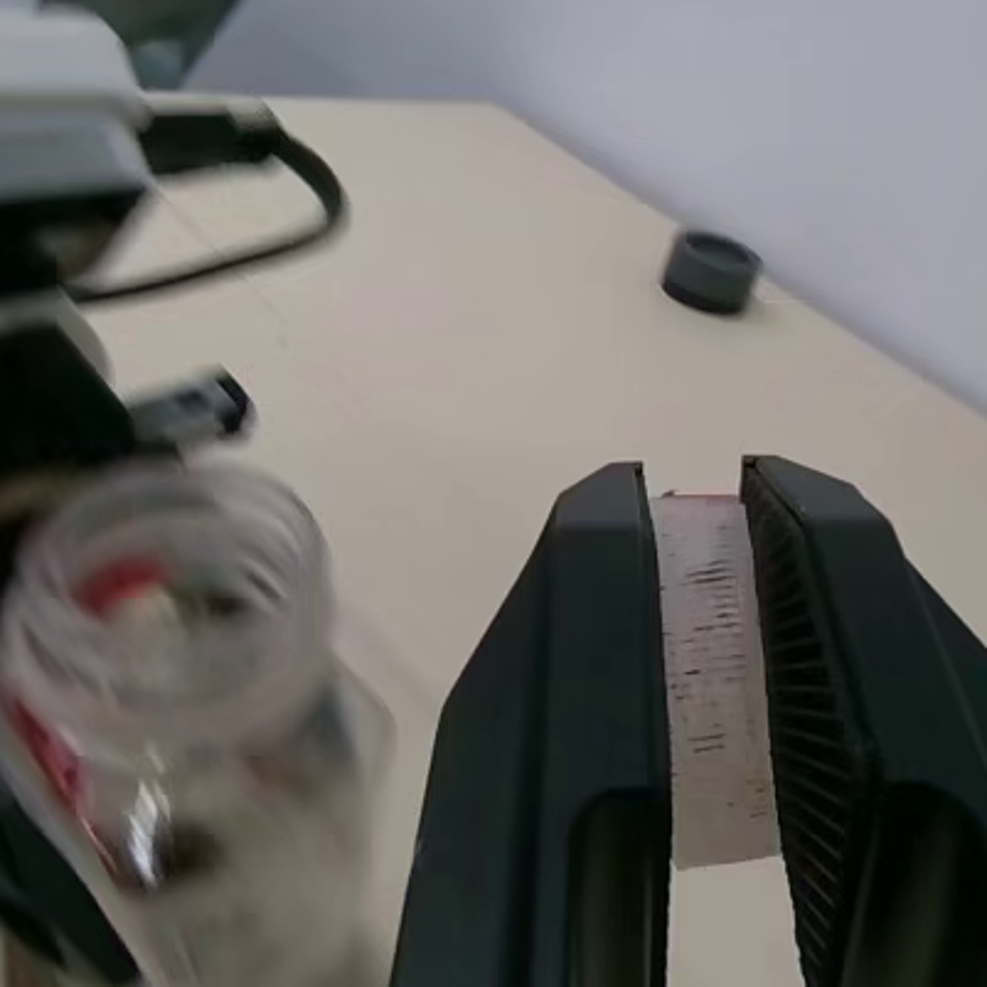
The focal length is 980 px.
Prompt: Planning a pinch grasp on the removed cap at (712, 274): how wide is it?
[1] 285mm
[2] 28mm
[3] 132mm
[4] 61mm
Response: [4]

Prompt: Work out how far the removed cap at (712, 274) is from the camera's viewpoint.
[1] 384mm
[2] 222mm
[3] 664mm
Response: [3]

